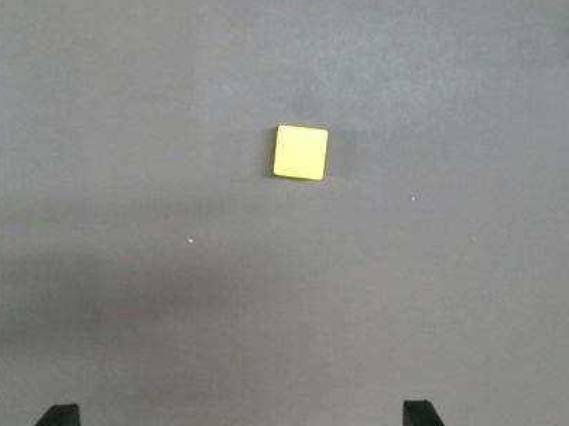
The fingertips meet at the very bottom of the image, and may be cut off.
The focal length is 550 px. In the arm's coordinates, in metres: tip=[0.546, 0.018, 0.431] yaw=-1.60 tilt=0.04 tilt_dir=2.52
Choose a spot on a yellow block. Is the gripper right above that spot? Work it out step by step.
Yellow block: pixel (298, 144)
Spot straight below the gripper: (273, 210)
Gap right in the picture: about 0.028 m
Gap up in the picture: about 0.072 m
Picture right, in the arm's axes = (cos(yaw), sin(yaw)) = (cos(-1.60), sin(-1.60)) = (-0.029, -1.000)
Picture up, in the arm's axes = (-sin(yaw), cos(yaw)) = (1.000, -0.029)
Move = gap right * picture right + gap up * picture up = 0.028 * (-0.029, -1.000) + 0.072 * (1.000, -0.029) = (0.071, -0.030) m
Target = tip + move = (0.546, 0.018) + (0.071, -0.030) = (0.617, -0.012) m
Length of the move = sqrt(0.071^2 + (-0.030)^2) = 0.077 m
Lined up (within 0.02 m)? 0.077 >= 0.02, so no
